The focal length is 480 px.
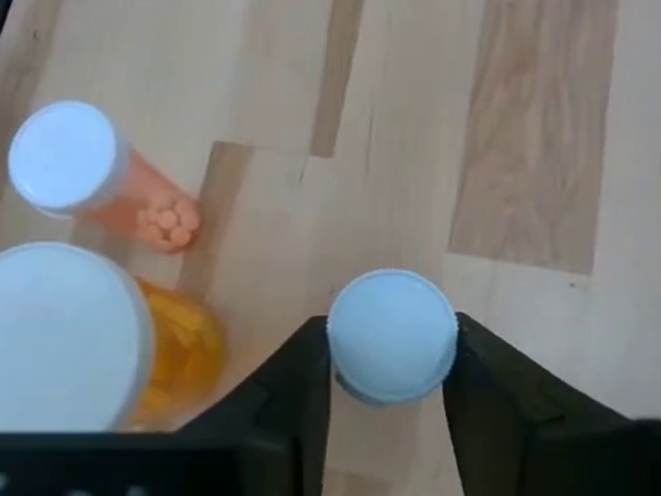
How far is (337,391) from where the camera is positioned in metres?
0.153

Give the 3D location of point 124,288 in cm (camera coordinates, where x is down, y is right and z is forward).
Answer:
(0.8, -4.2, 9.8)

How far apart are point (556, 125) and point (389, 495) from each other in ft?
0.434

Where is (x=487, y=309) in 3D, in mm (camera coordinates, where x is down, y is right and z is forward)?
(20, 50, 153)

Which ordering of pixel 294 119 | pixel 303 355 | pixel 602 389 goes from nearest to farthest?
pixel 303 355 < pixel 602 389 < pixel 294 119

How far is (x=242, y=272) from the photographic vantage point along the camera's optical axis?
0.537 ft

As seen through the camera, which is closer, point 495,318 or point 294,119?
point 495,318

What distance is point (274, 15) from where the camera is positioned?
183 millimetres

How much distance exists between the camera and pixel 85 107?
0.369 feet

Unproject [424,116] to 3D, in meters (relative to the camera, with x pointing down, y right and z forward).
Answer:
(-0.046, 0.033, 0.169)

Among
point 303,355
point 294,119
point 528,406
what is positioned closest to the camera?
point 528,406

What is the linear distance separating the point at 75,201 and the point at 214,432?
7.3cm

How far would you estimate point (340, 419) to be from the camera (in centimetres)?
15.1

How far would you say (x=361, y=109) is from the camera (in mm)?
172

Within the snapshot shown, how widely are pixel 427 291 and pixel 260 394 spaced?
0.135ft

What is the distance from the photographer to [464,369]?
0.084 meters

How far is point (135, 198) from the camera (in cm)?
12.8

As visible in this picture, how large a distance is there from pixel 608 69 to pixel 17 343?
19.2 centimetres

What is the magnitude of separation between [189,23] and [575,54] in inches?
5.61

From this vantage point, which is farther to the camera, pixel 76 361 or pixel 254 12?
pixel 254 12

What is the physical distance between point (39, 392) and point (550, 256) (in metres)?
0.144

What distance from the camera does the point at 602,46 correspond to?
0.168 metres

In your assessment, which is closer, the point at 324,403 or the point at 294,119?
the point at 324,403
